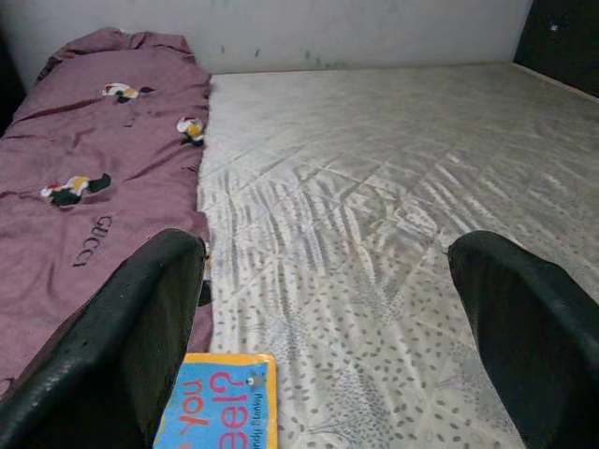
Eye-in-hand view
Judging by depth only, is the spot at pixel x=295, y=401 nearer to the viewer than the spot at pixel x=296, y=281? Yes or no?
Yes
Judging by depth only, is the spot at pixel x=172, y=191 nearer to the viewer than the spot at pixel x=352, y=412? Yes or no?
No
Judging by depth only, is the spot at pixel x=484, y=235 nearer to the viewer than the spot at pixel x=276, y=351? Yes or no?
Yes
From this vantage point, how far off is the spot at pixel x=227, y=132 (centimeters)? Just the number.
93.9
